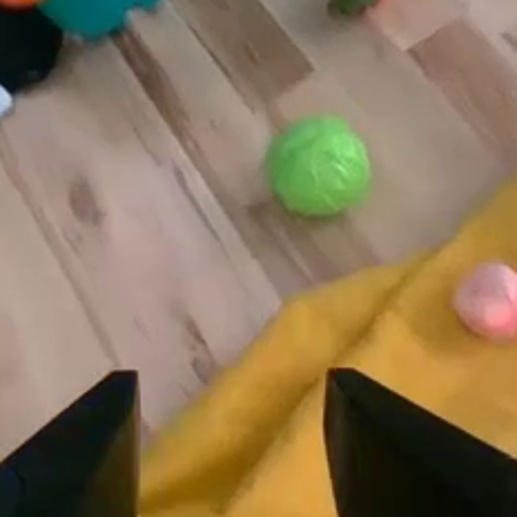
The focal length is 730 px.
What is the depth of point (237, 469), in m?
0.334
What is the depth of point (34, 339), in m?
0.402
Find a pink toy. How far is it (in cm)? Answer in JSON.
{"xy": [493, 293], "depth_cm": 30.6}
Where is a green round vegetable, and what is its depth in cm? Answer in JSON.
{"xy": [319, 166], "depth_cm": 34.9}
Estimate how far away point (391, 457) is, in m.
0.079
